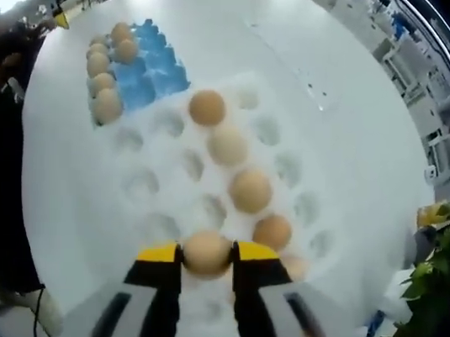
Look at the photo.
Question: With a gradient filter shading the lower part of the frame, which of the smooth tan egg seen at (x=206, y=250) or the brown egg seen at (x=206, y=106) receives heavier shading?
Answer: The smooth tan egg

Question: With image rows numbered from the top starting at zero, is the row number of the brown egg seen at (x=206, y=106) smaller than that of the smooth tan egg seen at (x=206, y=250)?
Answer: Yes

